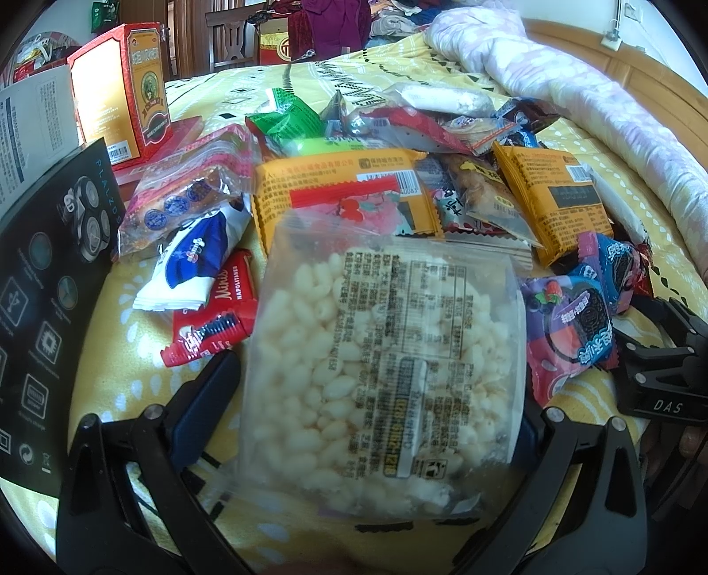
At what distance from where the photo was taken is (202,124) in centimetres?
26.8

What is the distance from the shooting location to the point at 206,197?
10.5cm

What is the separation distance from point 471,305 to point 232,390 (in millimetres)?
83

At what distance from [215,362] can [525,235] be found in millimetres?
150

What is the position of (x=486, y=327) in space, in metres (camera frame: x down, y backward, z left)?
(0.012, -0.066, -0.037)

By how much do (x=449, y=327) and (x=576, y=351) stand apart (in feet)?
0.232

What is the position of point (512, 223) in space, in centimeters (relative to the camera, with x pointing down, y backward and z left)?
(-2.9, -11.7, -8.2)

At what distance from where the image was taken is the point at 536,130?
0.564 feet

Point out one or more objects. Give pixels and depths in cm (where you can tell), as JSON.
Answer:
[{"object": "red-orange carton", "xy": [120, 89]}, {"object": "yellow bedspread", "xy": [124, 336], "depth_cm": 9.0}, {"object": "black box", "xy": [44, 283]}]

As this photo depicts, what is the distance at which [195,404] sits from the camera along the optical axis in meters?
0.065

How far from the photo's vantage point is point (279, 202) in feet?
0.363

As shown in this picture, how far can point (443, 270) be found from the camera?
0.073 m

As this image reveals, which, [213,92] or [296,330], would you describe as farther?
[213,92]

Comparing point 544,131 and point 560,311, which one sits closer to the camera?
point 560,311

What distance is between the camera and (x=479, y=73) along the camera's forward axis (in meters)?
0.614

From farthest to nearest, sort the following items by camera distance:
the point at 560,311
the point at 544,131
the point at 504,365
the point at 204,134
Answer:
the point at 544,131
the point at 204,134
the point at 560,311
the point at 504,365

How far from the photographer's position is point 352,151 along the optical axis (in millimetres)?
125

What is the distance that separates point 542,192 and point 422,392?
0.440 ft
